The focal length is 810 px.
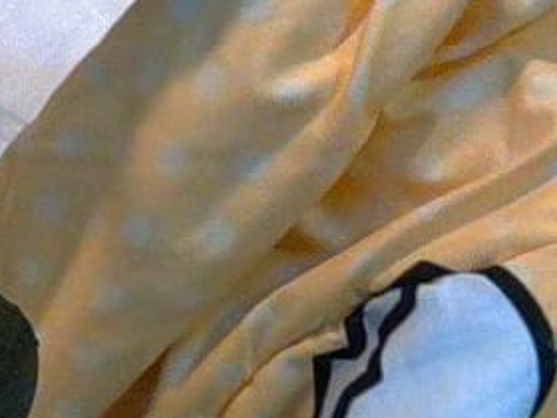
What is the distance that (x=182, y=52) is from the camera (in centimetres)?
26.3

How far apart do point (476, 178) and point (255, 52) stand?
0.078 meters

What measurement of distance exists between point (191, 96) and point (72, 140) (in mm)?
54

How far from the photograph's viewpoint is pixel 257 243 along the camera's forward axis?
0.865 feet

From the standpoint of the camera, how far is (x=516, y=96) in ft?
0.840

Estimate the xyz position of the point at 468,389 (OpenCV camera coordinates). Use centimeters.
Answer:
(5.3, 5.1, 22.6)

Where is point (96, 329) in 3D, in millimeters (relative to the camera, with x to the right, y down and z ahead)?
(-67, 44, 290)

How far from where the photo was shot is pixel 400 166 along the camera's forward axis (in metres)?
0.265

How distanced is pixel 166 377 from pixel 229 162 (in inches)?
3.25

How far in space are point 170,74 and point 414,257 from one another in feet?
0.325

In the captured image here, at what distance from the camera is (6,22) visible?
40.3 centimetres

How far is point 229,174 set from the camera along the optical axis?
0.876ft

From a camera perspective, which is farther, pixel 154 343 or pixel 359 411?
pixel 154 343

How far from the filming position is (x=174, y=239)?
0.275m

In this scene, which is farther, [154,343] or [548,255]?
[154,343]

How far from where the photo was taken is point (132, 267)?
284 mm

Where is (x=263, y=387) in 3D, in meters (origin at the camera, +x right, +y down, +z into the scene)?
(-0.005, 0.062, 0.276)

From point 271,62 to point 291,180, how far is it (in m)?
0.037

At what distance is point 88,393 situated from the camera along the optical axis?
0.291 metres

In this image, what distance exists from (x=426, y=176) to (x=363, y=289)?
0.132 feet
